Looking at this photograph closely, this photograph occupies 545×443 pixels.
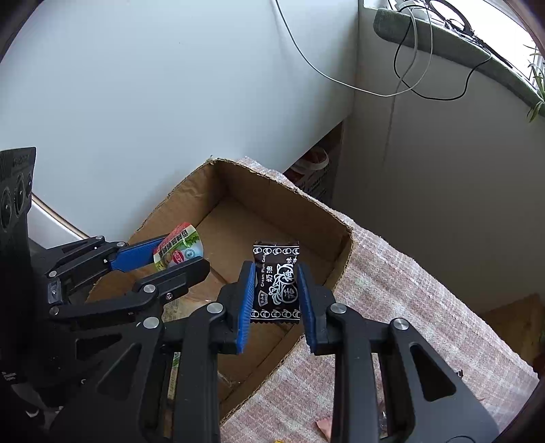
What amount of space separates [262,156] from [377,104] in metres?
0.34

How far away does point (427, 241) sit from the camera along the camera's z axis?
0.56m

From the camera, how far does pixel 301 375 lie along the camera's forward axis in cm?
14.9

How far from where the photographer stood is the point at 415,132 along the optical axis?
392 millimetres

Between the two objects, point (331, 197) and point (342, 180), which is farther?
point (331, 197)

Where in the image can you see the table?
[402, 293]

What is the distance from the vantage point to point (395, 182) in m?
0.54

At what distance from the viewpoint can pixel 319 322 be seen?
0.07 meters

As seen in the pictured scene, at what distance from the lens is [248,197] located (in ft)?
0.73

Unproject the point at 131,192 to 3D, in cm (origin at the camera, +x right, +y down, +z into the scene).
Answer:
(-16.3, -2.6, 20.1)

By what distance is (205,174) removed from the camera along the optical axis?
0.21 metres

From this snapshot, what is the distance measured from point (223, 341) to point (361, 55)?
55.9cm

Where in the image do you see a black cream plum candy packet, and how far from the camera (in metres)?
[276, 283], 0.113 metres

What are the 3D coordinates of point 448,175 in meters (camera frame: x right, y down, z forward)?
(0.437, -0.100, 0.386)

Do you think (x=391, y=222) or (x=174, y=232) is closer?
(x=174, y=232)

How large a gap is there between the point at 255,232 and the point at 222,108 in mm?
160

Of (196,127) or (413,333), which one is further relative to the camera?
(196,127)

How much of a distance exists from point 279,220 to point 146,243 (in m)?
0.13

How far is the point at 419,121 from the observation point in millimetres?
365
